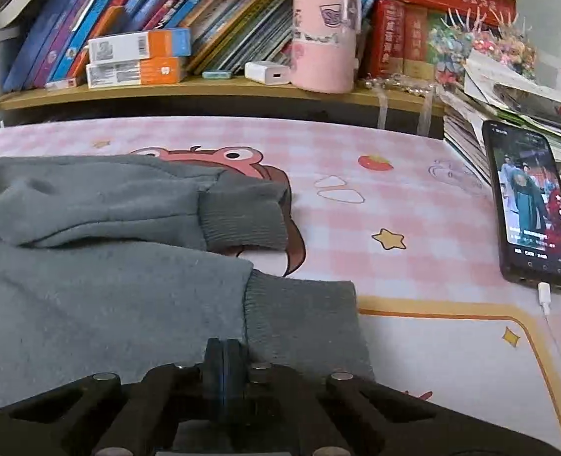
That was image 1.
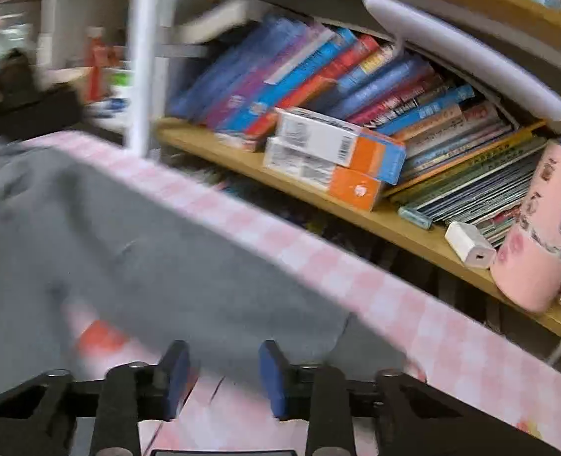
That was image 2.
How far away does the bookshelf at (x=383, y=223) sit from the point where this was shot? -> About 40 cm from the camera.
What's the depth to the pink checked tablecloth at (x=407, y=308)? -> It's about 34 cm away.
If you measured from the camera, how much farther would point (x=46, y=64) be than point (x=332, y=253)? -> Just about 28 cm.
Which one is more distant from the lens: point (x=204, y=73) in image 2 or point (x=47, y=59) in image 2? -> Looks like point (x=47, y=59) in image 2.
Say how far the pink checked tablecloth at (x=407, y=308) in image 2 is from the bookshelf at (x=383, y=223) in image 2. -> About 10 cm.
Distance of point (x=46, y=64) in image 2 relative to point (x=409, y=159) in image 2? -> approx 79 cm
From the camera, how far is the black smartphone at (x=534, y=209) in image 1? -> Around 24 cm.
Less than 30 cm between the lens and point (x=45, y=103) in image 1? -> No
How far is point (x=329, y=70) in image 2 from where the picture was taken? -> 43 cm.
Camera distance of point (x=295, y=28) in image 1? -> Point (x=295, y=28) in image 1 sits about 43 cm away.
